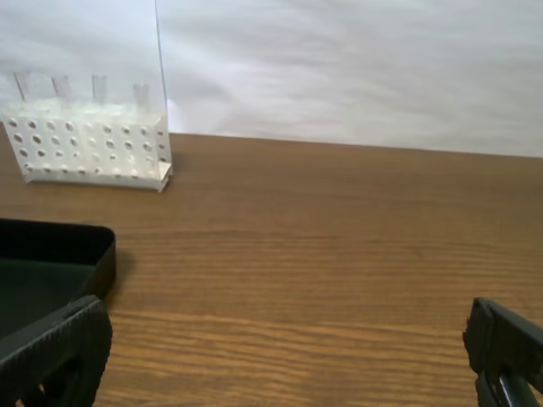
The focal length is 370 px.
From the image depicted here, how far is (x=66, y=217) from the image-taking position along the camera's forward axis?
16.45 inches

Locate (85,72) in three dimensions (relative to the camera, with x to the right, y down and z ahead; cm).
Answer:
(-28.9, -20.3, 58.7)

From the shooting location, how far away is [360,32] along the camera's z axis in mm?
525

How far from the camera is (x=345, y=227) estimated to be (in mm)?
422

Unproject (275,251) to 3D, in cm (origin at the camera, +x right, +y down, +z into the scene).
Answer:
(0.5, 5.0, 38.3)

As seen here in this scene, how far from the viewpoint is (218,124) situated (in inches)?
24.38

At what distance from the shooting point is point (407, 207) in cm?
46.2

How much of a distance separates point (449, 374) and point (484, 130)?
0.463 m

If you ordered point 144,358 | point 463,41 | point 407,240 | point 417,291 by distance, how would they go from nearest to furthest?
point 144,358 → point 417,291 → point 407,240 → point 463,41

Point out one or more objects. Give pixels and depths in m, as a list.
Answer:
- white wall (380,68): 0.551 m
- rack (91,147): 0.449 m

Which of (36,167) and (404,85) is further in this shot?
(404,85)

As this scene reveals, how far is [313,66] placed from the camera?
21.94 inches

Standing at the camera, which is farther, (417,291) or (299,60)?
(299,60)

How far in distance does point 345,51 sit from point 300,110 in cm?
11.2

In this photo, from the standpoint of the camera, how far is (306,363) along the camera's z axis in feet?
0.897

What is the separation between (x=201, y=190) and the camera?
0.478 meters

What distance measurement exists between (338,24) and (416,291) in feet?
1.267

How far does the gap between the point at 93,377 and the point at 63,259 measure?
0.965 ft
